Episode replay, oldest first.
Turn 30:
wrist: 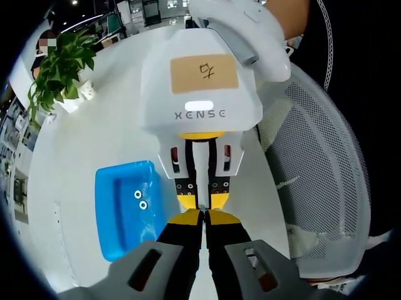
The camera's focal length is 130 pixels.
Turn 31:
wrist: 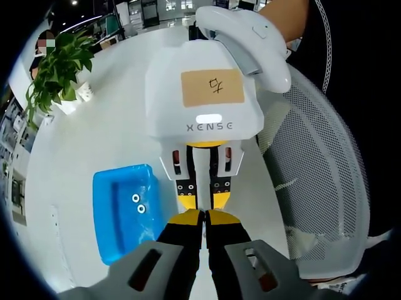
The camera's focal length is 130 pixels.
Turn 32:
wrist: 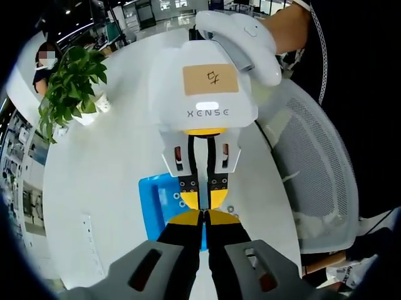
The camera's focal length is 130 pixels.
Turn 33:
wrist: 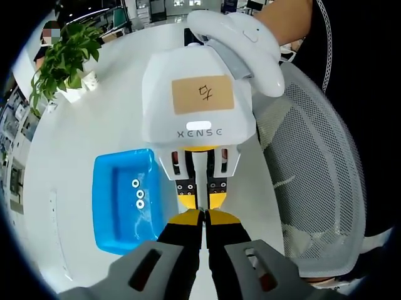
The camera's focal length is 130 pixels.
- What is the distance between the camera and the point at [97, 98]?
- 32.5cm.
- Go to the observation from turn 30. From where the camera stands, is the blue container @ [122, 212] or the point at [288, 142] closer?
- The blue container @ [122, 212].
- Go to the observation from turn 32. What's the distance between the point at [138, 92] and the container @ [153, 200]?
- 42.5cm.
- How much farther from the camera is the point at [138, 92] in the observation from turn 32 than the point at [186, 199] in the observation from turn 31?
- 31.1cm.
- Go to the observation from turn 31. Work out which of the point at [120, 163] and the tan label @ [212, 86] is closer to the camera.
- The tan label @ [212, 86].
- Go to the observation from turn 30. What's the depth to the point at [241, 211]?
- 20.3cm.
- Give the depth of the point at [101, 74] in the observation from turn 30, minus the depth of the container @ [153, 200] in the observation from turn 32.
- 16.9cm.
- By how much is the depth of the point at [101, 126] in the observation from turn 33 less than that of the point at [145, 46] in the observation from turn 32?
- 49.0cm.
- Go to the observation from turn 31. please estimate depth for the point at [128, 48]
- 61.5cm.
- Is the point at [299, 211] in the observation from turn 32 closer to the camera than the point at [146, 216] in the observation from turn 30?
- No.
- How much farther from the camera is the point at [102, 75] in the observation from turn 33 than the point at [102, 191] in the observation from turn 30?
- 22.0cm.
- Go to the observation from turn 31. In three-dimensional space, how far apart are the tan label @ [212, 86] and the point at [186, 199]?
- 13.2cm.
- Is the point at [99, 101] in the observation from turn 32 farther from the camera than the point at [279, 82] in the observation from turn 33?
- Yes.
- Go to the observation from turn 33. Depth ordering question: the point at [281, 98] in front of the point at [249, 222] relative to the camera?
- No.
